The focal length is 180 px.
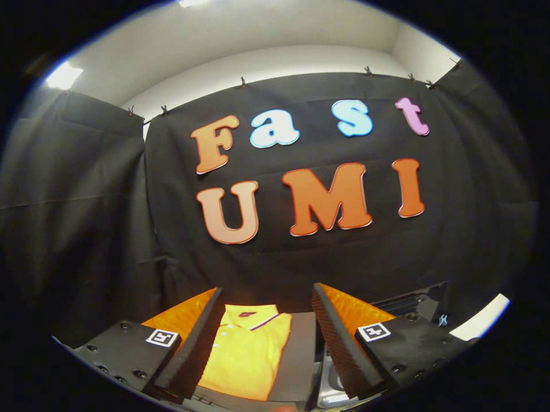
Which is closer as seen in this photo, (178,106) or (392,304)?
(392,304)

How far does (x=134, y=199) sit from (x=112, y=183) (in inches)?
6.84

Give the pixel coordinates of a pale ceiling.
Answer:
[250, 34]

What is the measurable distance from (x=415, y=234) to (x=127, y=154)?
1566 mm

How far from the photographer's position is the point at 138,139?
79.3 cm

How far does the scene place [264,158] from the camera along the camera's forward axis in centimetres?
83.0

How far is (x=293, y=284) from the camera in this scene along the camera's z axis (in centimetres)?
80.1

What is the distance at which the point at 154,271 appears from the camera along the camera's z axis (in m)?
0.74

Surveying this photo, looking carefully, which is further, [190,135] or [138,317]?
[190,135]

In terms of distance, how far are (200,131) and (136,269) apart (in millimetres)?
899

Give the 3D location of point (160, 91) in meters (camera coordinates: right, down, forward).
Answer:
(-0.952, -1.137, 1.017)

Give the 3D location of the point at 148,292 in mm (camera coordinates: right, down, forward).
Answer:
(-627, 492, 652)

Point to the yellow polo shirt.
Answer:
(244, 355)

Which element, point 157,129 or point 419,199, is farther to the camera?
point 157,129

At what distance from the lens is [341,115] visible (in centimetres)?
78.8

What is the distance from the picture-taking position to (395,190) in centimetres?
73.4

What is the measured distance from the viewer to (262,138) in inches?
33.10

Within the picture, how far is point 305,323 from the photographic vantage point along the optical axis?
1.214ft

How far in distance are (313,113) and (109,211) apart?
111.5 centimetres
